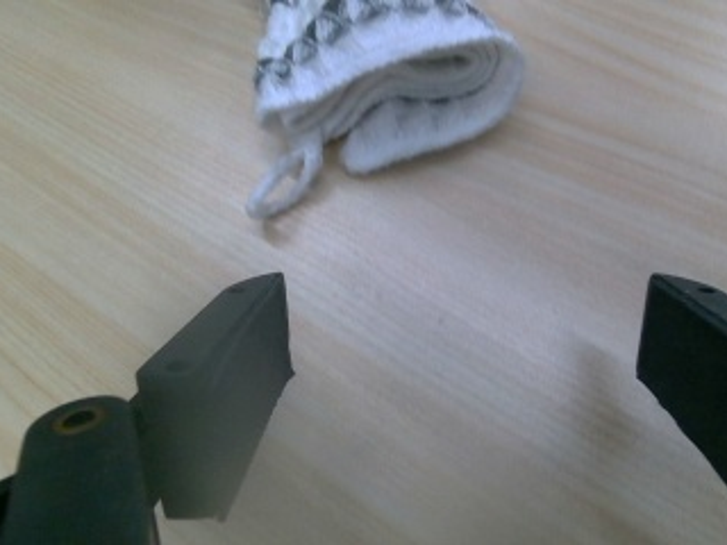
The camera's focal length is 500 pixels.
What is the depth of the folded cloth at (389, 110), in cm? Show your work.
Actual size ≈ 7.1 cm
Edge pixels: (257, 110), (507, 110)
Apparent size = 507 - 257 = 250 px
Depth = focal length * actual size / apparent size = 500 * 7.1 / 250 = 14.2 cm
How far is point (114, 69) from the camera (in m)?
0.167
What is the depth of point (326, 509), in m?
0.111
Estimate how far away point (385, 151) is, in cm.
14.7
